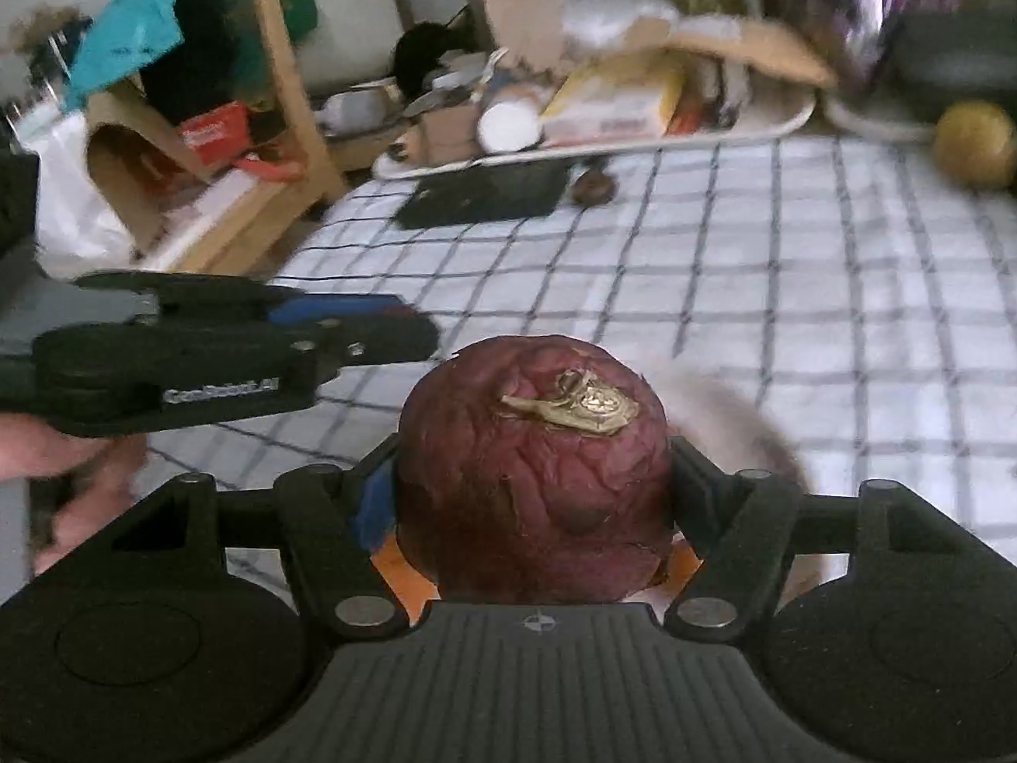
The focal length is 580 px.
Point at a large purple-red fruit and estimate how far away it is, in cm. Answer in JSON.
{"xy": [534, 452], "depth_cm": 10.3}
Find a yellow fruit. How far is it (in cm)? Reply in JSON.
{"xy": [974, 143], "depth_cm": 27.9}
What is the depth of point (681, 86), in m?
0.488
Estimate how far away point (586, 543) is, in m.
0.100
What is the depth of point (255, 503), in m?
0.083
